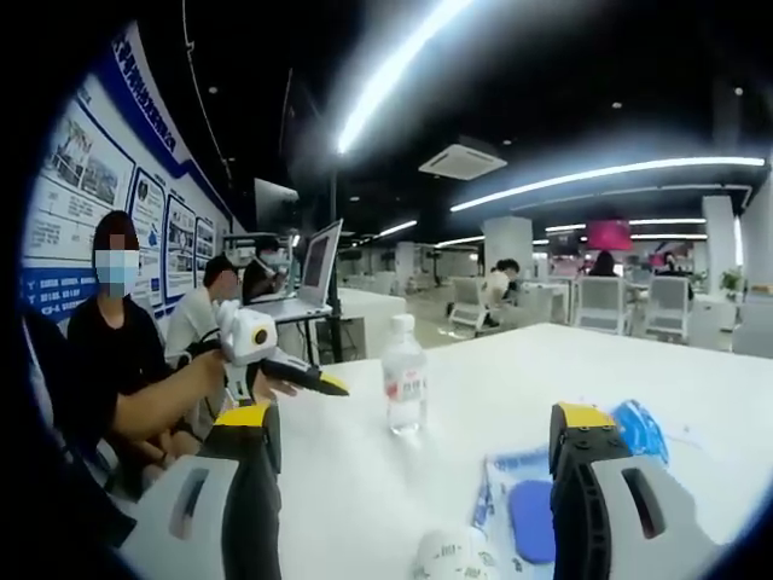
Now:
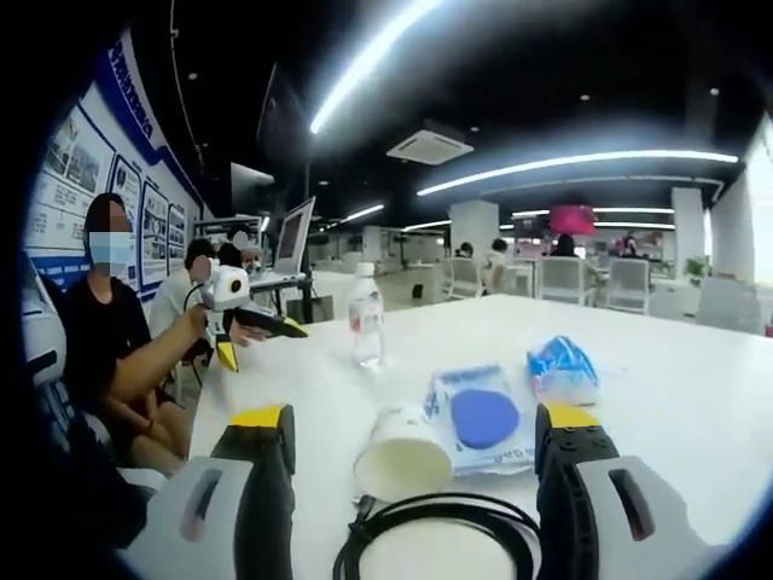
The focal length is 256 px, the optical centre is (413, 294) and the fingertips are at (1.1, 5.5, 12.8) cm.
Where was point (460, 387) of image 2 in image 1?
[519, 475]
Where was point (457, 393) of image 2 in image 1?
[515, 484]
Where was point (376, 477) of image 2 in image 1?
out of view
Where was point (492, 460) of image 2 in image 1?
out of view
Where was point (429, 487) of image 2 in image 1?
out of view
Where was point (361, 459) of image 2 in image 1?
out of view
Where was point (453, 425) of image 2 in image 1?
[511, 531]
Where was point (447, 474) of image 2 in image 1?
out of view
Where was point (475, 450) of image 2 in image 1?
[535, 566]
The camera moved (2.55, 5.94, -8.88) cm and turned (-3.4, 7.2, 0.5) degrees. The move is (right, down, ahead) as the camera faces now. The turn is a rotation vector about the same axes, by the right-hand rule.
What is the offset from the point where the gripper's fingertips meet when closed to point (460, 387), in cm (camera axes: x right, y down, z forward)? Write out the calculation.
Same point in image 1: (519, 475)
Lens distortion: too large to triangulate
Depth ≈ 33.0 cm
Right of the camera ≈ 6.4 cm
Down from the camera ≈ 12.7 cm
Offset = (right, down, depth) - fingertips = (6.4, 12.7, 33.0) - (1.1, 5.5, 12.8) = (5.3, 7.2, 20.2) cm
Between the fingers? no
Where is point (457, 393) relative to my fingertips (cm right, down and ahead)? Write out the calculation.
Same point in image 1: (515, 484)
Lens distortion: too large to triangulate
Depth ≈ 31.5 cm
Right of the camera ≈ 5.7 cm
Down from the camera ≈ 13.0 cm
Offset = (right, down, depth) - fingertips = (5.7, 13.0, 31.5) - (1.1, 5.5, 12.8) = (4.6, 7.5, 18.7) cm
Between the fingers? no
